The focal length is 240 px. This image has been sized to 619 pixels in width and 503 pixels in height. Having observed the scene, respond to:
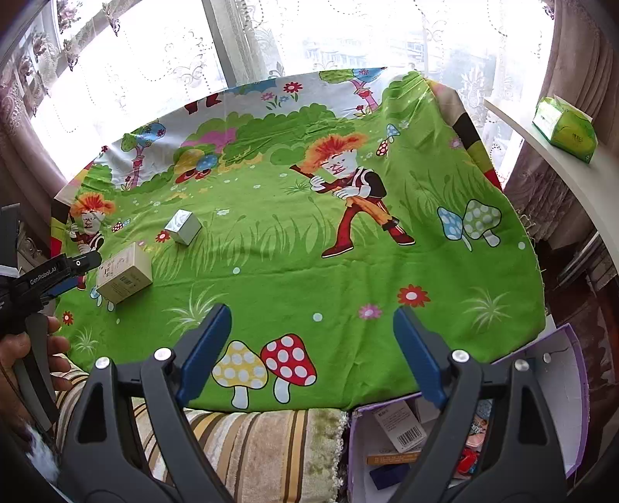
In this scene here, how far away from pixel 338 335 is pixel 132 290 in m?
0.318

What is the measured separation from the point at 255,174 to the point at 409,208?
0.924 feet

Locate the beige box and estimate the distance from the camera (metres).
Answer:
[124, 278], 0.268 metres

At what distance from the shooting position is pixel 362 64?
463 mm

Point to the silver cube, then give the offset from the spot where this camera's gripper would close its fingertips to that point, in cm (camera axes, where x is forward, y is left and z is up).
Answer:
(183, 226), offset (19.7, 20.1, 5.7)

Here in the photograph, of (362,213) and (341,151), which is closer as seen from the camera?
(362,213)

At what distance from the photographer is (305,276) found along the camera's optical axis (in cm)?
27.7

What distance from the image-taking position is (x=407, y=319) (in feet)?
0.325

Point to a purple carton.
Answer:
(577, 406)

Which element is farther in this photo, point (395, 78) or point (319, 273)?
point (395, 78)

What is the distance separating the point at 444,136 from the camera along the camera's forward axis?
0.899 feet

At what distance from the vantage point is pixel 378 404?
170mm

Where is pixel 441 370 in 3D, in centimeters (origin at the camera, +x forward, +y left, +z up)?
(6.4, -4.4, -4.5)

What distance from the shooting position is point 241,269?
29.8 centimetres

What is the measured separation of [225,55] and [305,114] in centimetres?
28.7

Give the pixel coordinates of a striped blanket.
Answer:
(252, 445)

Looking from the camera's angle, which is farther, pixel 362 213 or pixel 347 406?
pixel 362 213

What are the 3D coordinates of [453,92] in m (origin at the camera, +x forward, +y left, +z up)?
(0.256, -0.207, 0.219)

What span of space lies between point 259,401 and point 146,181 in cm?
55.6

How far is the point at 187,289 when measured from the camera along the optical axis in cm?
28.9

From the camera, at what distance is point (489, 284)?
221 millimetres
